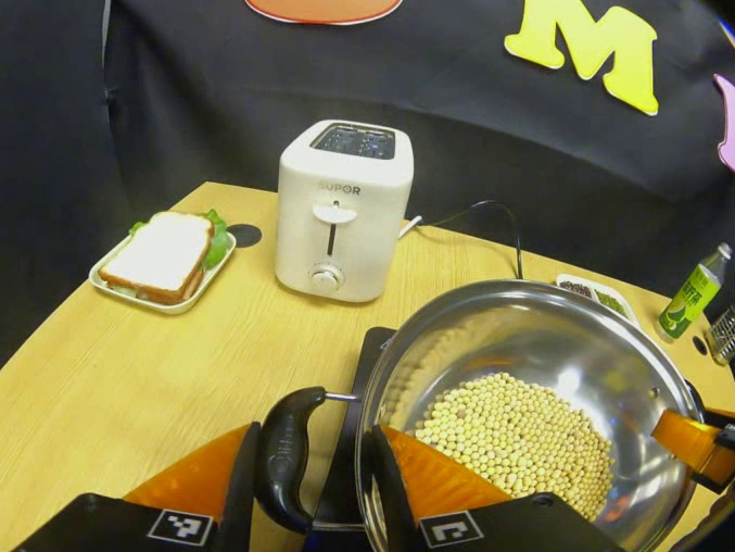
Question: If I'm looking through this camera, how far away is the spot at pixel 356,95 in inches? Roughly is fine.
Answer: 19 in

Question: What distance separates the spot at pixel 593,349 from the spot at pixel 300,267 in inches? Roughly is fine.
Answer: 11 in

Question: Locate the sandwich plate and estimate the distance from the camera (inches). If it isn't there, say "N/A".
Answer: 164,261, 11 in

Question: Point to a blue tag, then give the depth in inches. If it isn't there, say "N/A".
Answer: N/A

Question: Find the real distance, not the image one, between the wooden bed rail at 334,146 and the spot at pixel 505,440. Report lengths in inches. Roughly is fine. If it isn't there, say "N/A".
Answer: N/A

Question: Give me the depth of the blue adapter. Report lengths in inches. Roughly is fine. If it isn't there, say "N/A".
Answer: N/A

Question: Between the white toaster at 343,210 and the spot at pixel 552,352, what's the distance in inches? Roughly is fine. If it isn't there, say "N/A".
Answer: 8 in

